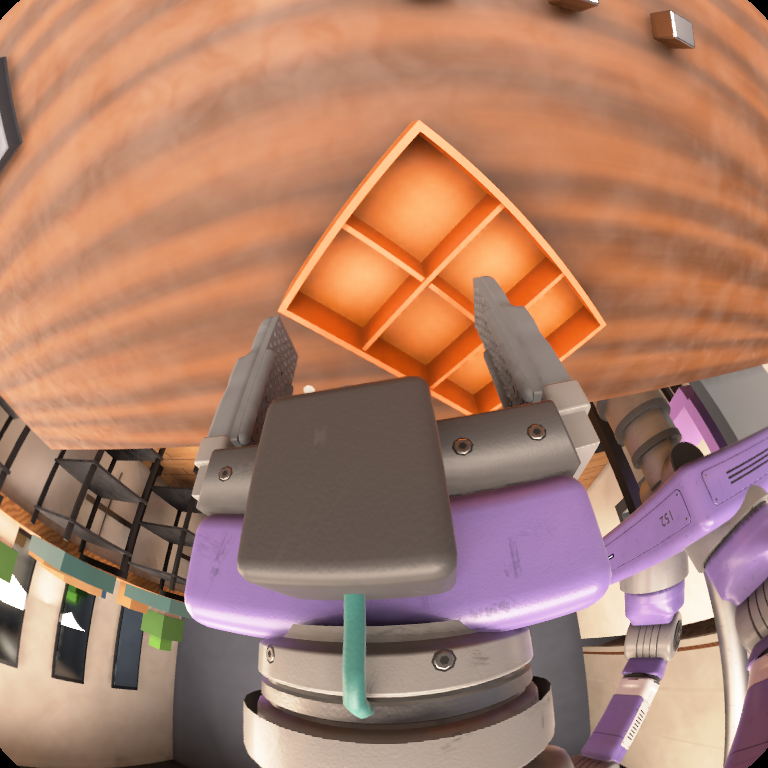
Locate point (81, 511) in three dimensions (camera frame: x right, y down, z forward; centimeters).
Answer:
(-187.6, 79.1, 122.5)

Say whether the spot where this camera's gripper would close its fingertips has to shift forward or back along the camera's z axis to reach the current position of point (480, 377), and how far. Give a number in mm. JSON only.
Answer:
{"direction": "forward", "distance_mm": 103}

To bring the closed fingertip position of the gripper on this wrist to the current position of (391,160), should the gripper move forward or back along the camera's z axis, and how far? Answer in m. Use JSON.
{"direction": "back", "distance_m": 0.033}

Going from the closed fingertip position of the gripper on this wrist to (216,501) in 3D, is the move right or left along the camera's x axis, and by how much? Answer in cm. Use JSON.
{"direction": "left", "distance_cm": 4.0}

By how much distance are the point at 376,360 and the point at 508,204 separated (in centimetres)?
12.5

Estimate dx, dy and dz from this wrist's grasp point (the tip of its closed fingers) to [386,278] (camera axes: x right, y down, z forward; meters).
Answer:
(0.004, -0.034, 0.040)

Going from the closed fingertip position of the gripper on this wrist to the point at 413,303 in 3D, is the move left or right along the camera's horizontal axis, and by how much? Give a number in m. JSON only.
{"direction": "right", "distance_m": 0.022}

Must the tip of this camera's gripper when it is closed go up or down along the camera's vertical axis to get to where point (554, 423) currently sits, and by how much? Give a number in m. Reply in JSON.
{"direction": "down", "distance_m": 0.042}

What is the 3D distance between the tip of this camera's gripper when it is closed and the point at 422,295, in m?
0.06

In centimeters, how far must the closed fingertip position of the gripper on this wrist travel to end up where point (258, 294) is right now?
10.2

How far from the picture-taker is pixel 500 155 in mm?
140

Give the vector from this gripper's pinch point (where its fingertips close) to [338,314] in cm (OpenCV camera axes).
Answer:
(-2.8, -1.4, 5.7)

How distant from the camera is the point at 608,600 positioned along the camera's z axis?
5.671 ft

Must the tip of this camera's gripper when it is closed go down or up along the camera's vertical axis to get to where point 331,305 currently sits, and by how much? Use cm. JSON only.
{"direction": "up", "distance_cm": 2.0}

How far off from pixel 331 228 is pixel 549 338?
0.588ft

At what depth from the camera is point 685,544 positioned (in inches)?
9.57

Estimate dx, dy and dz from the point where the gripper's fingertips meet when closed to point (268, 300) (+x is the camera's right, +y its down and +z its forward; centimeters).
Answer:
(-7.8, -2.6, 5.3)

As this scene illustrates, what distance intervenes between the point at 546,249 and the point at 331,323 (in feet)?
0.45

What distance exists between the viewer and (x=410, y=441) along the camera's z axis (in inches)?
1.84

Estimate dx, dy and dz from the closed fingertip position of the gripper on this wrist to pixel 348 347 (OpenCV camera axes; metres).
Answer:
(-0.020, 0.010, 0.046)
